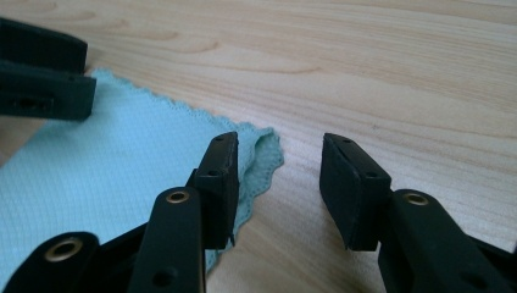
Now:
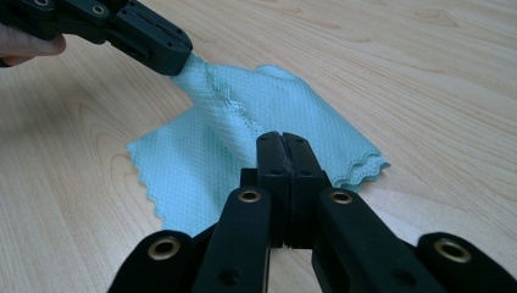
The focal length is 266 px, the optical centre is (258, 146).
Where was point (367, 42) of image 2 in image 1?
[215, 48]
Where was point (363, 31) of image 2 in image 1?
[209, 31]
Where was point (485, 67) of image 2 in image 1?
[372, 46]
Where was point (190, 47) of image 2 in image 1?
moved
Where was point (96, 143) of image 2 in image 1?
out of view
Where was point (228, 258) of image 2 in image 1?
on the gripper
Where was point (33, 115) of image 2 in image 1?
out of view
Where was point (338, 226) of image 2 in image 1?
on the gripper
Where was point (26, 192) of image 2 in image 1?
out of view
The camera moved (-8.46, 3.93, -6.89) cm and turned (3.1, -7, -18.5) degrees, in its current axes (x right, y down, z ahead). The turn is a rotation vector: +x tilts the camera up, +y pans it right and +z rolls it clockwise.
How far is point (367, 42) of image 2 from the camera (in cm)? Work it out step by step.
Match in image 1: (215, 48)
Lens distortion: small
Corrected for the turn = (215, 48) rotated by (-3.1, 7, 18.5) degrees = (278, 61)
Shift in x = 278 - 367 = -89 px
Pixels from centre = 278 - 258 = 20 px
Depth = (focal length · move right - pixels from centre · move ahead) / shift = (266 · (-8.46) - 20 · (-6.89)) / (-89) = (-2250.36 - (-137.8)) / (-89) = -2112.56 / (-89) = 23.7 cm
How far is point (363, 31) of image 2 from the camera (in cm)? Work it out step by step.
Match in image 1: (209, 31)
Lens distortion: small
Corrected for the turn = (209, 31) rotated by (-3.1, 7, 18.5) degrees = (278, 44)
Shift in x = 278 - 363 = -85 px
Pixels from centre = 278 - 258 = 20 px
Depth = (focal length · move right - pixels from centre · move ahead) / shift = (266 · (-8.46) - 20 · (-6.89)) / (-85) = (-2250.36 - (-137.8)) / (-85) = -2112.56 / (-85) = 24.9 cm
